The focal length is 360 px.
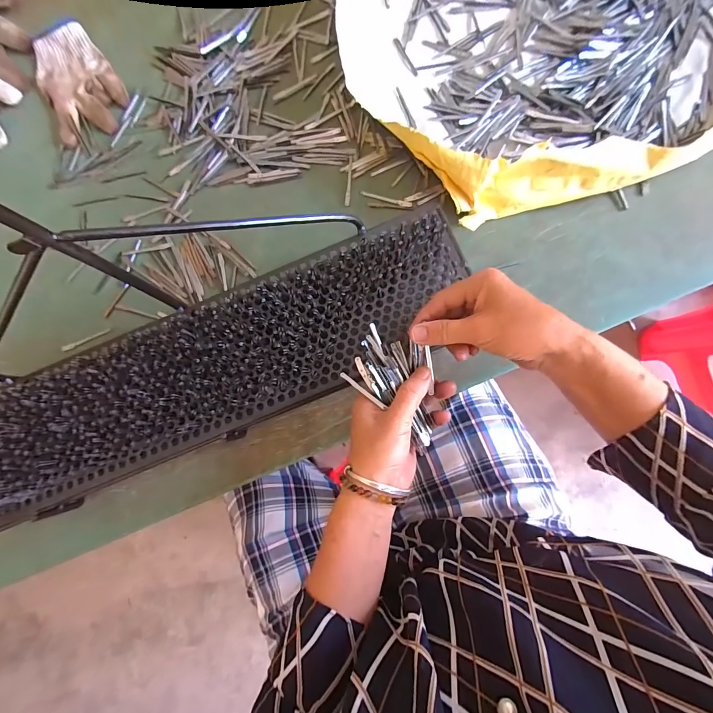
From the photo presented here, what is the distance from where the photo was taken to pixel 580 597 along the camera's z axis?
235 mm

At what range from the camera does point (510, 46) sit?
18.70 inches

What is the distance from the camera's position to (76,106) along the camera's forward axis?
0.507 metres

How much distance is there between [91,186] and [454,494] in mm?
638

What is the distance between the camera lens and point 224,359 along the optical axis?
14.37 inches

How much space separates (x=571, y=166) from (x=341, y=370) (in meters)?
0.345

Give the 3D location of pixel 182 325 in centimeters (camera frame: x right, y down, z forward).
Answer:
(-18.2, -3.3, 37.2)

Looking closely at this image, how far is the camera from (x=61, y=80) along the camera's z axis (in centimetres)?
52.1

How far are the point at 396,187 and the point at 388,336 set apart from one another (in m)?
0.219

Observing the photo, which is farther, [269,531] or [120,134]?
[120,134]

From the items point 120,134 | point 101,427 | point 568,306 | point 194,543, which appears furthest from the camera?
point 194,543

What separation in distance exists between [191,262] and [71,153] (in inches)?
9.97

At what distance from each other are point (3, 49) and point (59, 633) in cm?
140.9

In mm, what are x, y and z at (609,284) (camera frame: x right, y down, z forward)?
(304, -86, 428)

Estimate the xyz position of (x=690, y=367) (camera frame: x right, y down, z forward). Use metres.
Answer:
(0.806, 0.027, 0.858)

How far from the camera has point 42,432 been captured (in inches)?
14.21

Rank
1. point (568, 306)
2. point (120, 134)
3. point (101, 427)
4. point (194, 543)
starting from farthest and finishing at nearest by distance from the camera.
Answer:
point (194, 543) > point (120, 134) > point (568, 306) > point (101, 427)

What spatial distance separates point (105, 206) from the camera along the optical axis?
1.621 ft

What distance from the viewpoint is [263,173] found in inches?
18.72

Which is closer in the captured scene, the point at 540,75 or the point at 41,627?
the point at 540,75

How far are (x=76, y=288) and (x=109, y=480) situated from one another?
0.271 m

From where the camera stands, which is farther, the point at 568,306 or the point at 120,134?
the point at 120,134

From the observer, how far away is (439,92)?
0.468 m
